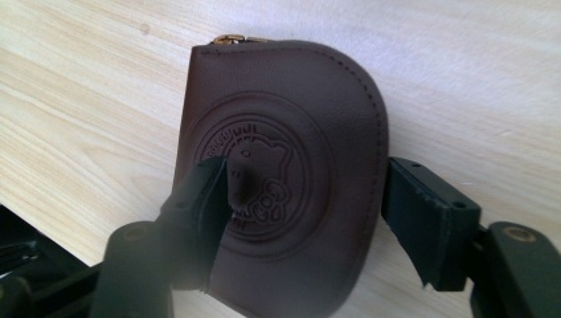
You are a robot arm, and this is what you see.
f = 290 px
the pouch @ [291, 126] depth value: 10.3 cm
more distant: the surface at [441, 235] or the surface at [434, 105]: the surface at [434, 105]
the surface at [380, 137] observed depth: 9.4 cm
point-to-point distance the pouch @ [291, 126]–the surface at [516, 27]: 8.6 cm
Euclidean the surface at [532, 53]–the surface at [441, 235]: 8.1 cm
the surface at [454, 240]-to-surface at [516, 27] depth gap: 3.4 cm
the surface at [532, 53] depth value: 9.9 cm
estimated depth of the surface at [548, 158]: 10.1 cm
